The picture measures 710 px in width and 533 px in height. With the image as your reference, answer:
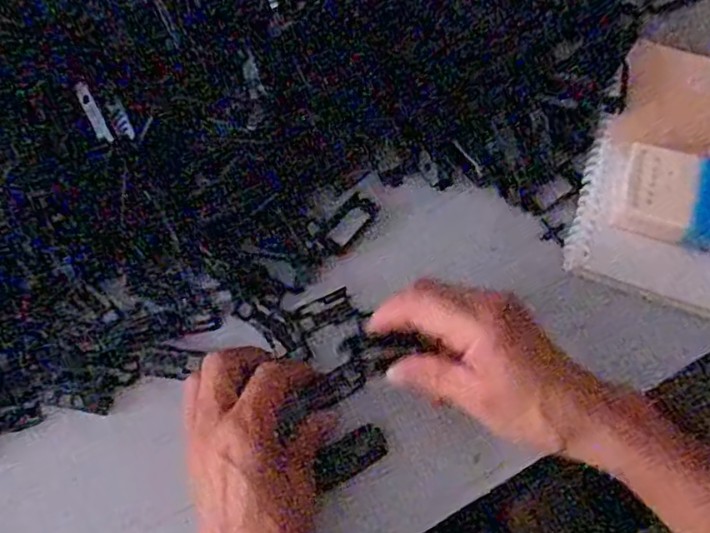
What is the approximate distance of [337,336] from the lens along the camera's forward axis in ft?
1.279

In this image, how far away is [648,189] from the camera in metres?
0.398

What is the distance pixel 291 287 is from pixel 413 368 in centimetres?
11.4

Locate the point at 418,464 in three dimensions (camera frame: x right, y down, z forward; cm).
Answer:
(3.9, 12.0, 36.7)

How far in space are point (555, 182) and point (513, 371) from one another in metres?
0.189

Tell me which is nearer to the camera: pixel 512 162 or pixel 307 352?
pixel 307 352

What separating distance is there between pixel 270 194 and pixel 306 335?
3.97 inches

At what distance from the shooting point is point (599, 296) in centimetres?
40.7

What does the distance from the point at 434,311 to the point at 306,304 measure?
0.110m

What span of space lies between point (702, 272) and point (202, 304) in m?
0.329

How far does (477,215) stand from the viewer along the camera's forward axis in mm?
426

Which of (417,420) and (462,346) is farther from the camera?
(417,420)

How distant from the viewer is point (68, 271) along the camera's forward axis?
0.385 meters

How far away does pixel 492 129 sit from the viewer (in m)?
0.436

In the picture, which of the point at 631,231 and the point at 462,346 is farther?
the point at 631,231

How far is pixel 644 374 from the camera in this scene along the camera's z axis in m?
0.393

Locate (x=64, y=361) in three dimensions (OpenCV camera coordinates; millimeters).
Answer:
(-182, 60, 379)

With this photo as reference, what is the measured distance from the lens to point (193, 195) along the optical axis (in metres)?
0.401

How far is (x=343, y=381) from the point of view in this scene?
374mm

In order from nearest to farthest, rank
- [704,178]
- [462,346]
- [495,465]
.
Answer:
[462,346] → [495,465] → [704,178]

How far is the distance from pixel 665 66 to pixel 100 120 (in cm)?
41.2

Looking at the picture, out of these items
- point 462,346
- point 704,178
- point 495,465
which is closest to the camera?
point 462,346

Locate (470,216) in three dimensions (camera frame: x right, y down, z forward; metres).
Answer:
(0.081, -0.035, 0.426)
